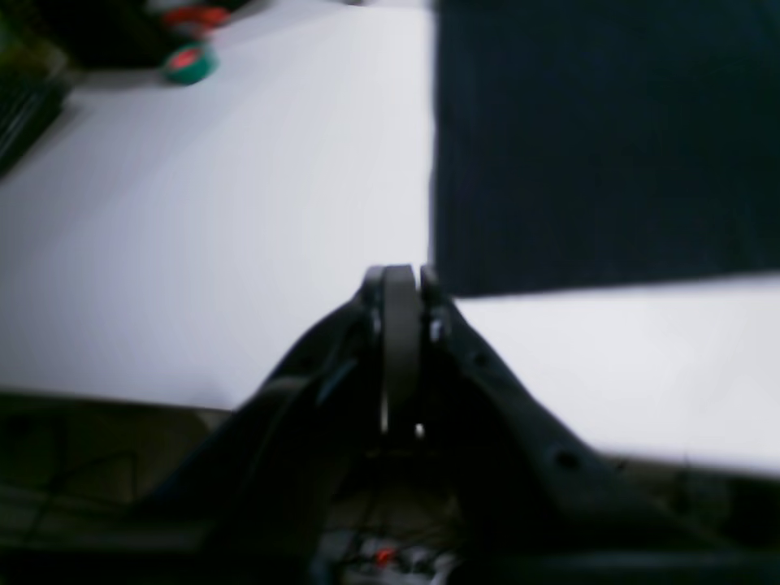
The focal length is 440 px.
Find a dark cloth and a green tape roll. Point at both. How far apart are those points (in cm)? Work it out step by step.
Dark cloth: at (673, 131), depth: about 30.3 cm
Green tape roll: at (189, 63), depth: about 47.2 cm
Gap across the image: about 43.5 cm
Depth gap = 47.2 - 30.3 = 16.9 cm
Total distance = sqrt(gap across the image^2 + depth gap^2) = sqrt(43.5^2 + 16.9^2) = 46.7 cm
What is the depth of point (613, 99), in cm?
32.6
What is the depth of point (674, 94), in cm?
31.7
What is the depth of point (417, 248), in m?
0.291
